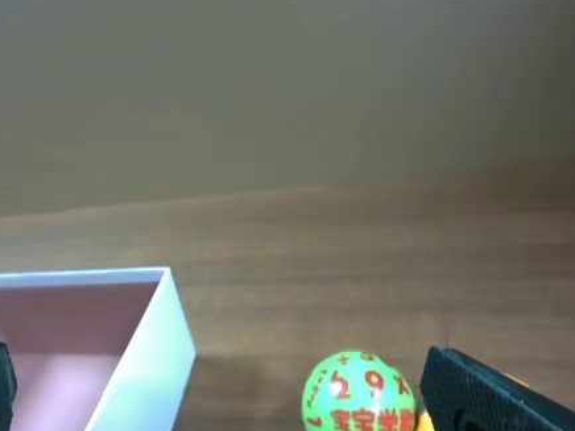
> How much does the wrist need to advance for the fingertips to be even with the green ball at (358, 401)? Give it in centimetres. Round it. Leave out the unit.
9
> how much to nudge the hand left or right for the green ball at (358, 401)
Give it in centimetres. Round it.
right by 7
